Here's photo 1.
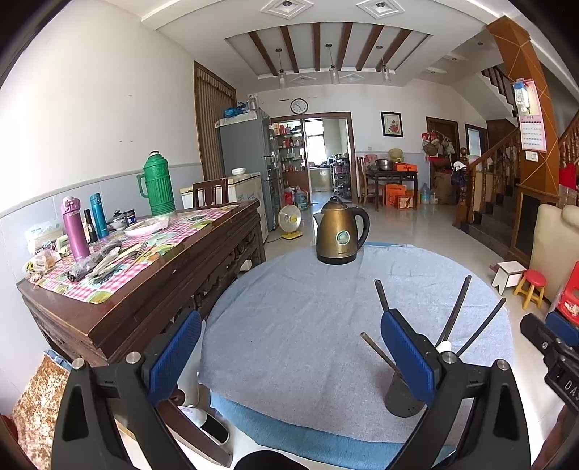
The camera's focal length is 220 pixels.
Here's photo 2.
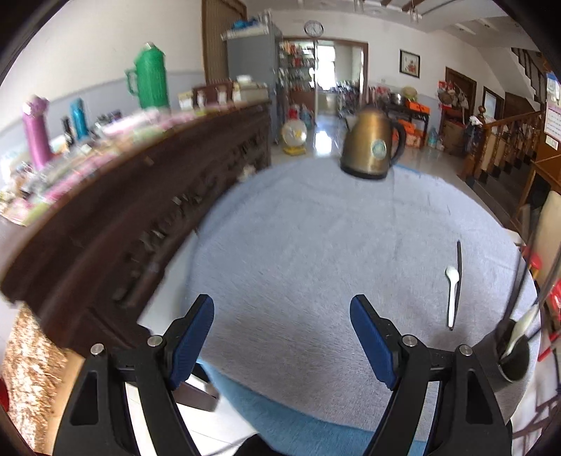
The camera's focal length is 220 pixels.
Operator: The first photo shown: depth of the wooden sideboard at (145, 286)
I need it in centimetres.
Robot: 36.0 cm.
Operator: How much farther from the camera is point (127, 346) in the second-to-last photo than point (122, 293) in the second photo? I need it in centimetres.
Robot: 4.1 cm.
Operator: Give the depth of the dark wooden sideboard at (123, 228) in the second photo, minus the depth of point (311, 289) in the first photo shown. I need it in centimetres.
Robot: -42.0 cm.
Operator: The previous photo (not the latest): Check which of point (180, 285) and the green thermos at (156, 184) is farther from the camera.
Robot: The green thermos at (156, 184).
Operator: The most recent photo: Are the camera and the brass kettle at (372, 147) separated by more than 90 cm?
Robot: No.
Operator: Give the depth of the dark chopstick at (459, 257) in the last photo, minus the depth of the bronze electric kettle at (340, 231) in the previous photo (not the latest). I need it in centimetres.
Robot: -41.9 cm.
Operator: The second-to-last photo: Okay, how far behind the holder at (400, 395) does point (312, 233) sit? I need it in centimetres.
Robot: 277.5 cm.
